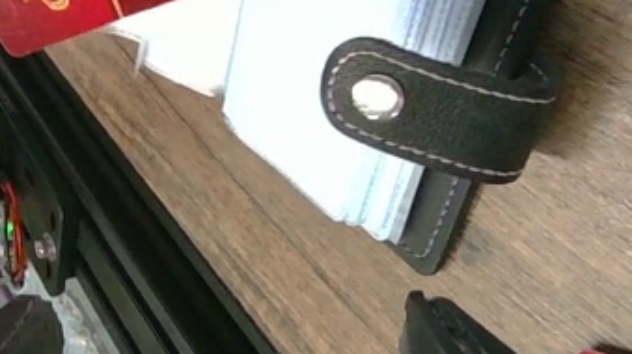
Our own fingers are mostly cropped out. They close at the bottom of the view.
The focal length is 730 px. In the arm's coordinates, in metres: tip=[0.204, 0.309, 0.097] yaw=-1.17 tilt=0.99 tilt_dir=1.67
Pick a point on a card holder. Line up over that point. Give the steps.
Card holder: at (467, 122)
Where the gripper would land: (587, 208)
Error right in the image ≈ -0.011 m
Error up in the image ≈ 0.019 m
Image right, in the arm's axes = (cos(yaw), sin(yaw)) = (cos(-1.17), sin(-1.17)) = (0.390, -0.921)
Image up, in the arm's axes = (-sin(yaw), cos(yaw)) = (0.921, 0.390)
Move = error right × image right + error up × image up = -0.011 × (0.390, -0.921) + 0.019 × (0.921, 0.390) = (0.013, 0.018) m
Goal = tip + move = (0.204, 0.309) + (0.013, 0.018) = (0.217, 0.327) m
Distance to move = √(0.013² + 0.018²) = 0.022 m
Already lined up (within 0.02 m)? 0.022 ≥ 0.02, so no
